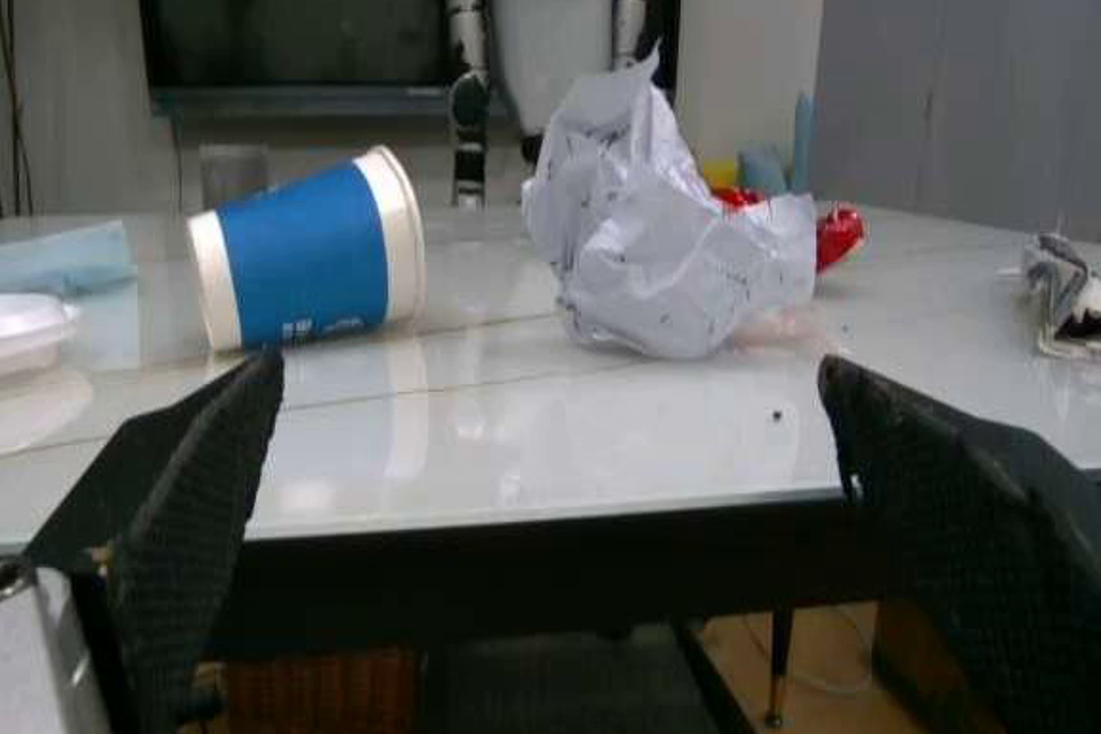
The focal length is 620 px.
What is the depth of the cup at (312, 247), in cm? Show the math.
Real span ~ 11.9 cm
Edge pixels: (198, 268), (420, 229)
Apparent span = sqrt((420 - 198)**2 + (268 - 229)**2) = 225 px
Distance = focal length * real span / apparent span = 620 * 11.9 / 225 = 32.8 cm
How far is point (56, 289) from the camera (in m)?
0.453
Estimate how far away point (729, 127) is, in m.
2.550
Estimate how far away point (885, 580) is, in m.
0.236
